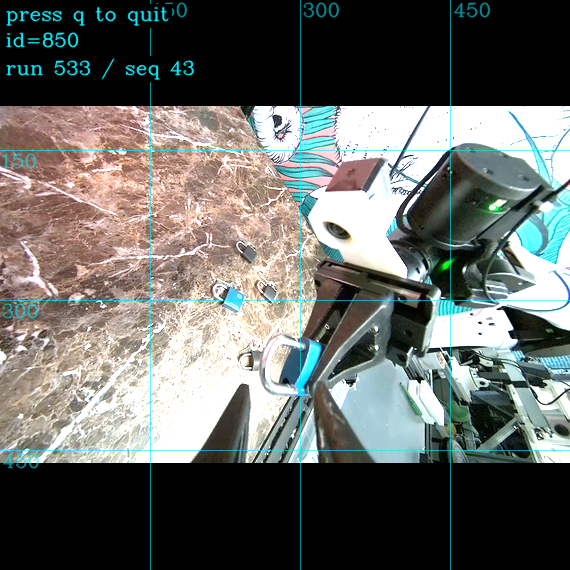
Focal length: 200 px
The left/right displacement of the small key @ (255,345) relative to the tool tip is 0.042 metres to the left.
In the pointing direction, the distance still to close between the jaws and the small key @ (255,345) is 0.237 metres.
